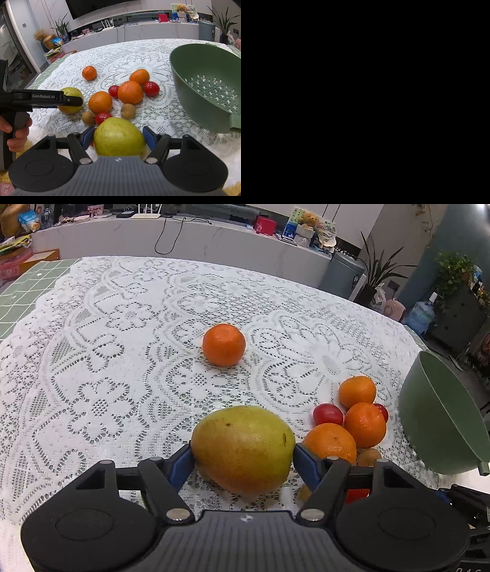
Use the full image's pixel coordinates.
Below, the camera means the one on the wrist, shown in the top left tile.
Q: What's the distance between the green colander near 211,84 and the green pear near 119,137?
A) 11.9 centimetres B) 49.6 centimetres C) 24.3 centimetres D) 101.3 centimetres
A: C)
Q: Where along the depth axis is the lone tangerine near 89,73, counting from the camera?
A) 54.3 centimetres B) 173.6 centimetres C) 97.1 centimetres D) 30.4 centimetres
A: D)
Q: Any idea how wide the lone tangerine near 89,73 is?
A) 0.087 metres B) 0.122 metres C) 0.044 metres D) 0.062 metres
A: C)
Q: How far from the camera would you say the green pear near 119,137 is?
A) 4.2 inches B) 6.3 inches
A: A)
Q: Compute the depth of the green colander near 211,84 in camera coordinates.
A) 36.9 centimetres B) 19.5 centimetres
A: B)
